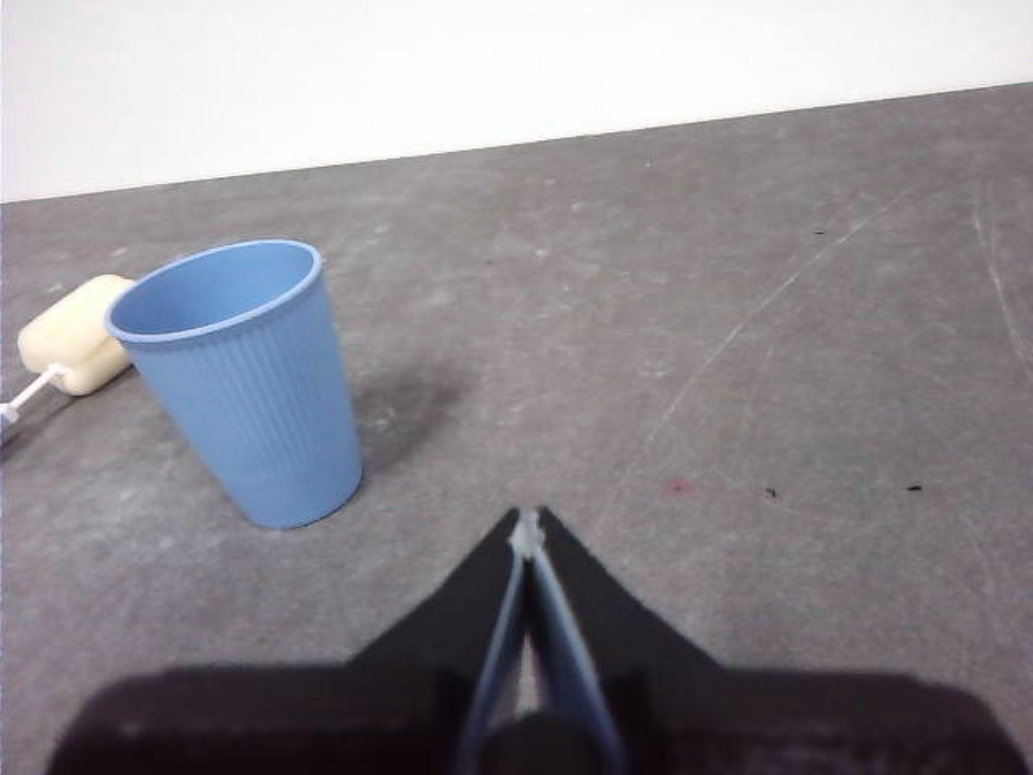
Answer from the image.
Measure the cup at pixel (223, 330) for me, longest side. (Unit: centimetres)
12.1 cm

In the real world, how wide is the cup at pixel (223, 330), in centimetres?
7.2 cm

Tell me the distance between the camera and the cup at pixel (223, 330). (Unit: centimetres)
25.3 cm

